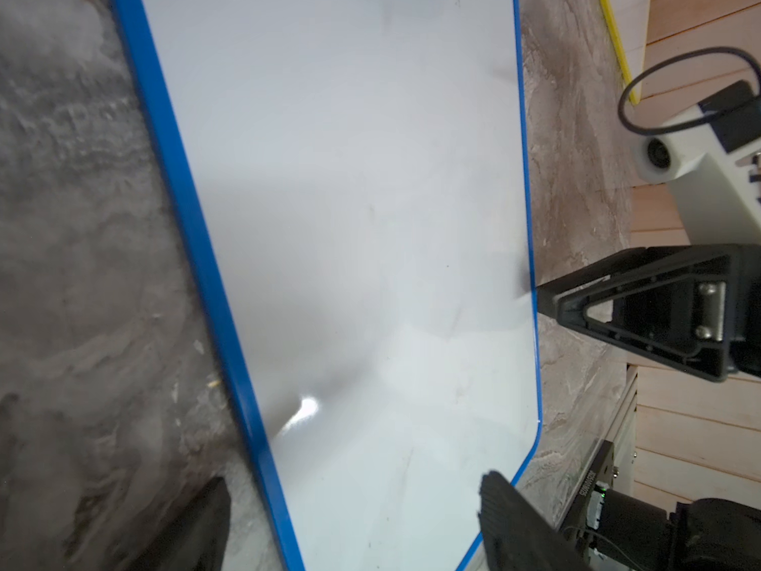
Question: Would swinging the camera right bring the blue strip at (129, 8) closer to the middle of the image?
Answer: no

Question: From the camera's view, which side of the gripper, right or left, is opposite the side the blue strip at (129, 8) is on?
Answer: right

